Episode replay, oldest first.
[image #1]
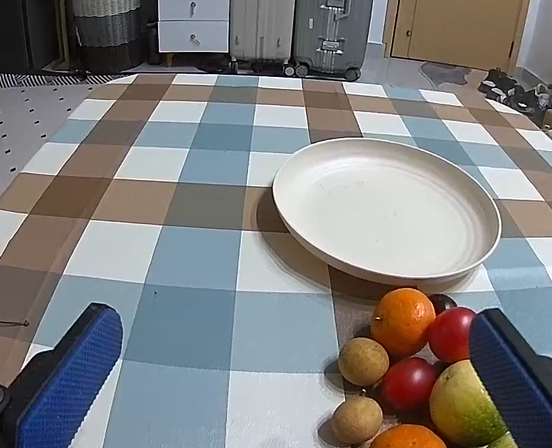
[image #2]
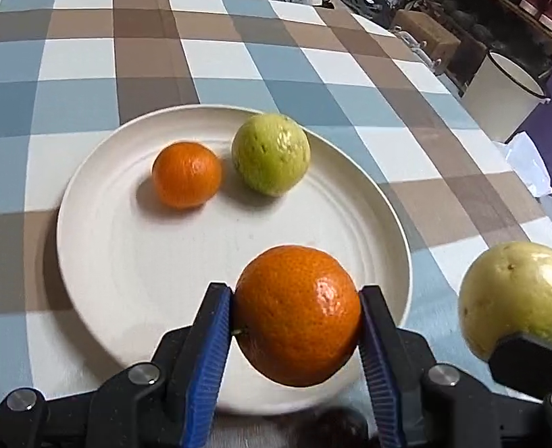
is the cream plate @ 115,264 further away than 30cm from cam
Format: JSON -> {"value": false}
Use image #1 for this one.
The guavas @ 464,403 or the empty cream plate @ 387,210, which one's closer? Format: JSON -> {"value": "guavas"}
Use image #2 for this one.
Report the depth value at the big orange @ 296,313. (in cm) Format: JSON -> {"value_cm": 11.4}
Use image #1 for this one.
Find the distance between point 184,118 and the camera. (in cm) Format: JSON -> {"value_cm": 58.3}
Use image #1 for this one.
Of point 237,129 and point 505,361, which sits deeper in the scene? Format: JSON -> {"value": "point 237,129"}
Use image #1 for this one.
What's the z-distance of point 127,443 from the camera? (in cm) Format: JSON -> {"value_cm": 22.8}
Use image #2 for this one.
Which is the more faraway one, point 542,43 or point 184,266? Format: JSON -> {"value": "point 542,43"}
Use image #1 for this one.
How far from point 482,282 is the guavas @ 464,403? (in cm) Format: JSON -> {"value_cm": 17.0}
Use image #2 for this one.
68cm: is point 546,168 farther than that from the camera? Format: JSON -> {"value": true}
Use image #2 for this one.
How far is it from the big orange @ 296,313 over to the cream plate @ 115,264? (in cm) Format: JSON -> {"value_cm": 16.1}
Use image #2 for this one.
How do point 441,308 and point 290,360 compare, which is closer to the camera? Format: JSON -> {"value": "point 290,360"}
